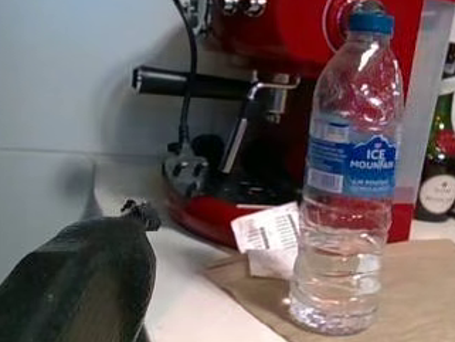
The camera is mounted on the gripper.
Is the width of the bottle under 10cm? Reply YES or NO.
YES.
Reply with right or left: which side of the red espresso machine at <271, 9> is the bottle on in the image?
Right.
On the screen, to get to the bottle, which vertical direction does the red espresso machine at <271, 9> need to take?
Down.
